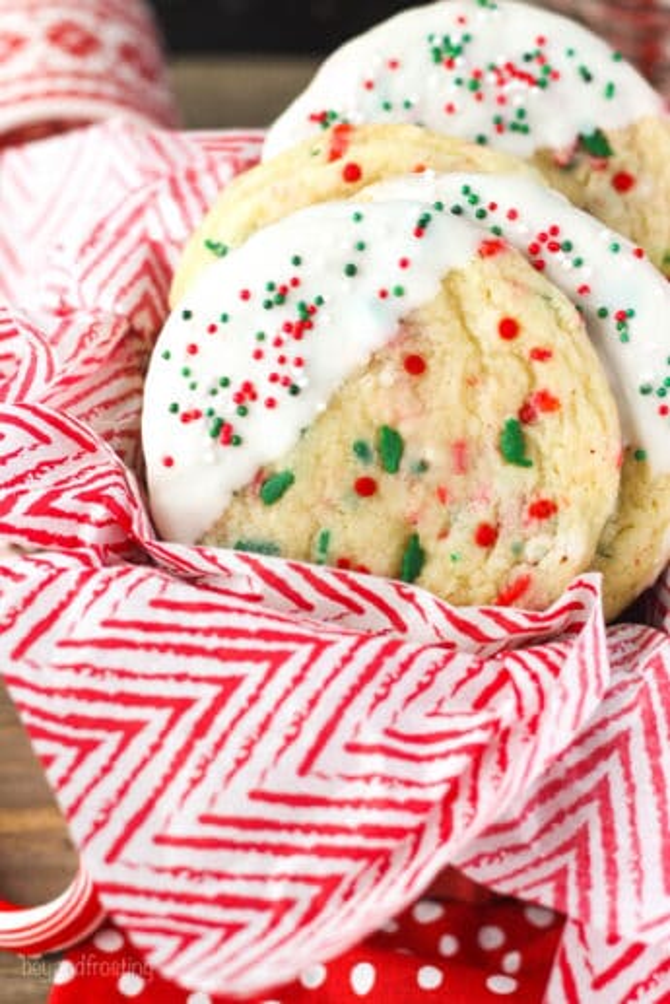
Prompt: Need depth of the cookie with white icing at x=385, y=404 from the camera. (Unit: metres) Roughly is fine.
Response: The cookie with white icing at x=385, y=404 appears at a camera distance of 0.32 meters.

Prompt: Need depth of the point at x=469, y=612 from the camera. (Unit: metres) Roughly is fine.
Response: The point at x=469, y=612 appears at a camera distance of 0.31 meters.

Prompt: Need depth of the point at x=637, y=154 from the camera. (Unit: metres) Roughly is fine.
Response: The point at x=637, y=154 appears at a camera distance of 0.36 meters.

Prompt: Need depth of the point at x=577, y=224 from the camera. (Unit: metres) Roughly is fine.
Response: The point at x=577, y=224 appears at a camera distance of 0.32 meters.

